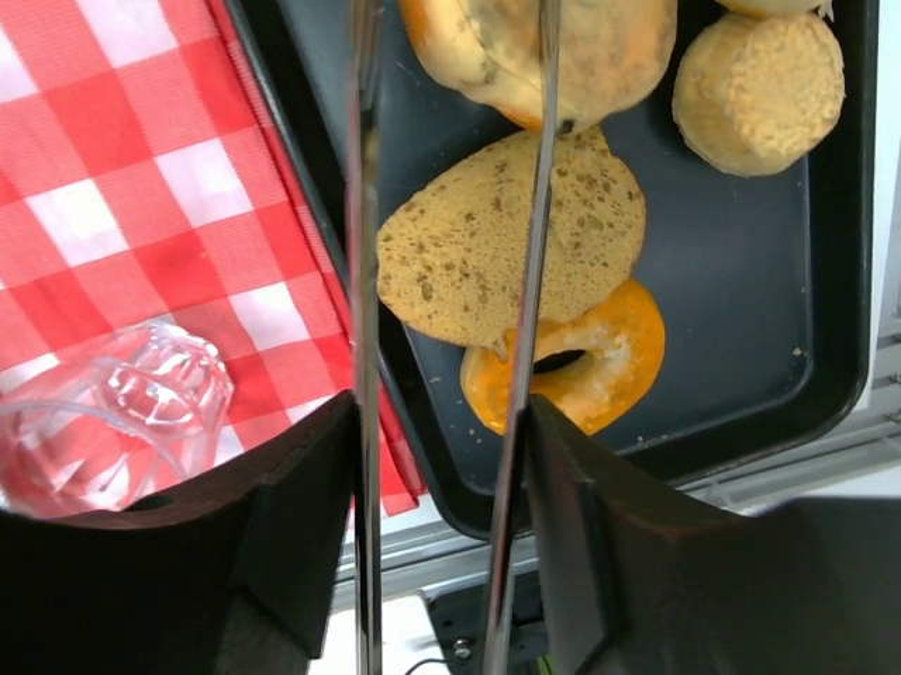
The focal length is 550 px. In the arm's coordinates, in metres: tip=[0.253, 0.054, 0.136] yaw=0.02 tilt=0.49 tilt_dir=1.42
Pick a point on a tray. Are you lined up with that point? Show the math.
Tray: at (755, 266)
Where the gripper would land: (432, 310)
Gap right in the picture ≈ 0.167 m
Gap up in the picture ≈ -0.001 m
Picture right, in the arm's axes = (cos(yaw), sin(yaw)) = (cos(0.02), sin(0.02)) = (1.000, 0.020)
Picture up, in the arm's axes = (-sin(yaw), cos(yaw)) = (-0.020, 1.000)
Move = gap right * picture right + gap up * picture up = 0.167 * (1.000, 0.020) + (-0.001) * (-0.020, 1.000) = (0.167, 0.002) m
Goal = tip + move = (0.253, 0.054) + (0.167, 0.002) = (0.420, 0.056) m
Distance to move = sqrt(0.167^2 + 0.002^2) = 0.167 m
Lined up (within 0.02 m)? 0.167 >= 0.02, so no
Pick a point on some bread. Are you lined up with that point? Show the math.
Bread: at (758, 94)
Where the gripper would land: (432, 310)
Gap right in the picture ≈ 0.128 m
Gap up in the picture ≈ 0.079 m
Picture right, in the arm's axes = (cos(yaw), sin(yaw)) = (cos(0.02), sin(0.02)) = (1.000, 0.020)
Picture up, in the arm's axes = (-sin(yaw), cos(yaw)) = (-0.020, 1.000)
Move = gap right * picture right + gap up * picture up = 0.128 * (1.000, 0.020) + 0.079 * (-0.020, 1.000) = (0.126, 0.082) m
Goal = tip + move = (0.253, 0.054) + (0.126, 0.082) = (0.379, 0.136) m
Distance to move = sqrt(0.126^2 + 0.082^2) = 0.150 m
Lined up (within 0.02 m)? 0.150 >= 0.02, so no
